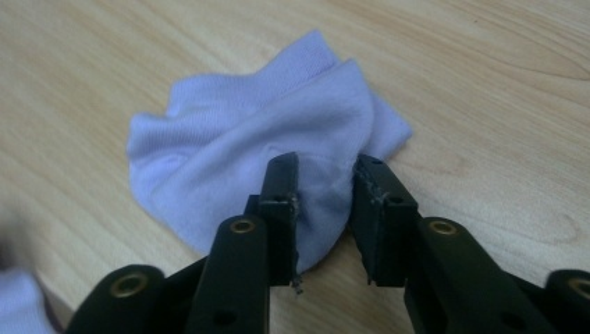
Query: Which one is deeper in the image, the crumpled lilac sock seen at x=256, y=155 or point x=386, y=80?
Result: Point x=386, y=80.
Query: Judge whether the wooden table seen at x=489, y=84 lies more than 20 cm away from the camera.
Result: No.
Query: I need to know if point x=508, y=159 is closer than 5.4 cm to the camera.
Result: No.
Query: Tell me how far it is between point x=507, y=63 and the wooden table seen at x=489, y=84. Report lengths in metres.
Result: Around 0.013 m.
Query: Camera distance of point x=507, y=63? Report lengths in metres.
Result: Around 0.127 m.
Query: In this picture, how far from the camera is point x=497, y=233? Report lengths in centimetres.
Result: Around 10.7 cm.
